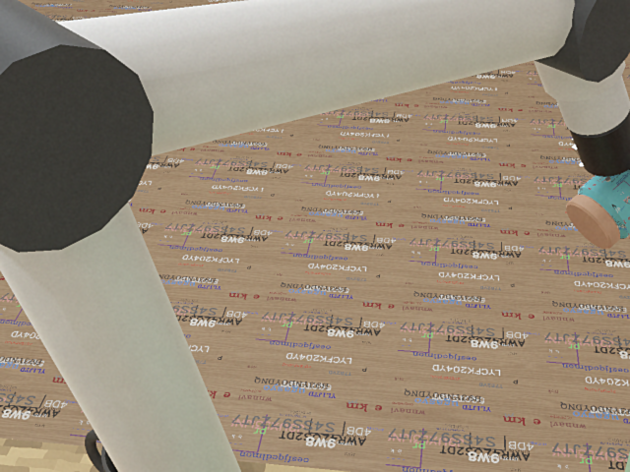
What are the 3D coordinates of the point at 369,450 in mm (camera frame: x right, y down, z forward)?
(115, 452, 1979)

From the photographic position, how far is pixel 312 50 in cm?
50.4

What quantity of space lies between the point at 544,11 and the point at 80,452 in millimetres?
572

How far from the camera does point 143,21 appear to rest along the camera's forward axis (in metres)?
0.445

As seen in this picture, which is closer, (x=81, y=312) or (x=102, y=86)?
(x=102, y=86)

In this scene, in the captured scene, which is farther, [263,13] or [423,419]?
[423,419]

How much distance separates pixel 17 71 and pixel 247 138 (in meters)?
2.679

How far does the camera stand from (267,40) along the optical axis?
0.484m

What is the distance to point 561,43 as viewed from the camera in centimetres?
71.6

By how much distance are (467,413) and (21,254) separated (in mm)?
1732

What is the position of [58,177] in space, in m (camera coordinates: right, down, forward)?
(-0.106, -0.024, 0.389)

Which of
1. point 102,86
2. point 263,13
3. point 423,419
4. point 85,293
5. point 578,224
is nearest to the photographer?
point 102,86

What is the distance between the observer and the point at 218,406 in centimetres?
209.3

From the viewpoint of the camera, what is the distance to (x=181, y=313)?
2349 millimetres

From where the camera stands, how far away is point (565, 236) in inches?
100.38

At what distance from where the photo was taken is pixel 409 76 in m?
0.580

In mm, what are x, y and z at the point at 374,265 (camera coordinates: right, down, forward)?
(157, 76, 2478)

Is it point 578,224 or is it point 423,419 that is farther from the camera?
point 423,419

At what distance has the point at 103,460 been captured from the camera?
2.506 ft

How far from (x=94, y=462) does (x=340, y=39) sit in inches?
19.09

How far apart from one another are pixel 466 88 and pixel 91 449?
8.583ft

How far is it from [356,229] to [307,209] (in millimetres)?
170

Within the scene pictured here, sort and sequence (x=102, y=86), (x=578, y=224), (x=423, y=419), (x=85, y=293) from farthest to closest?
(x=423, y=419), (x=578, y=224), (x=85, y=293), (x=102, y=86)
